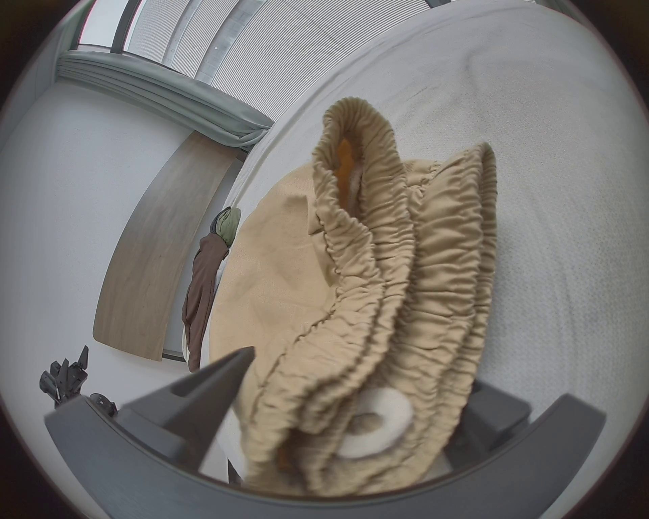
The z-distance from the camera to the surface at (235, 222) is 45.5 cm.
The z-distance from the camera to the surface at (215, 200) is 96.6 cm.
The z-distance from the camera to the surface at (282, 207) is 14.4 cm.
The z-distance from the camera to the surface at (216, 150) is 100.5 cm.
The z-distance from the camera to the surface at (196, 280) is 44.4 cm.
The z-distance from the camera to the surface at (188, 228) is 82.7 cm.
